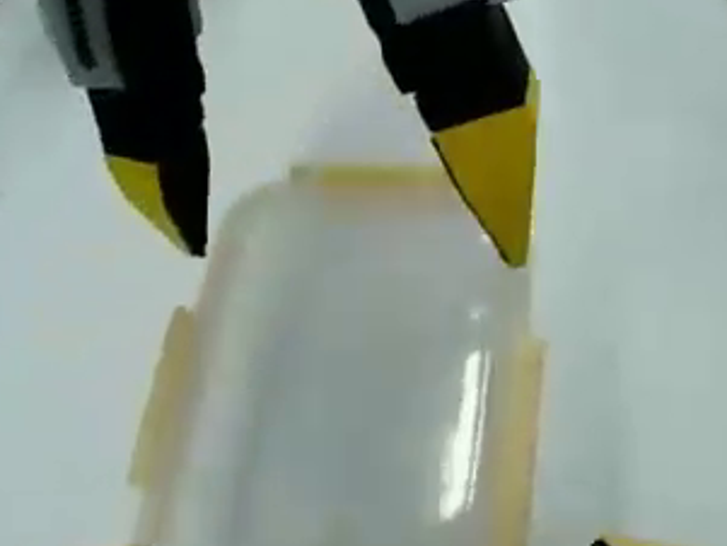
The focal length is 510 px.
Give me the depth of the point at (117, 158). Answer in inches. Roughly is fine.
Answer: It's about 5 in away.
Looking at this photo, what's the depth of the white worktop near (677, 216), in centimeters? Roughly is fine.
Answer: Depth: 22 cm.
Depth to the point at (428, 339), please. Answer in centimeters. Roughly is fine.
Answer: 22 cm, roughly.
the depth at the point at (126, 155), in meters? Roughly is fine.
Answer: Depth: 0.14 m.
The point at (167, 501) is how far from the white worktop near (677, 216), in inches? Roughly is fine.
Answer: About 11 in, straight-line.
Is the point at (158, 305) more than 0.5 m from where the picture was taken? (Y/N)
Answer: N
